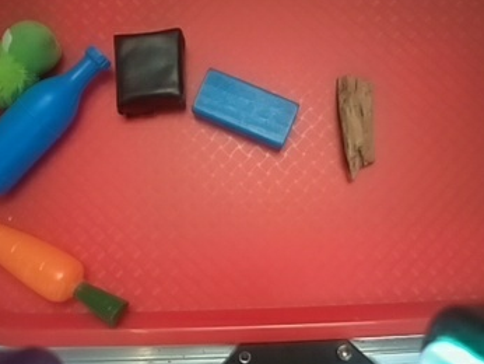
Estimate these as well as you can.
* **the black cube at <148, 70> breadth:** 4.1 centimeters
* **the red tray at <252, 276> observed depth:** 28.8 centimeters
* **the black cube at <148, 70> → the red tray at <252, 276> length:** 14.1 centimeters
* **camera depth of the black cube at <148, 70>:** 27.8 centimeters
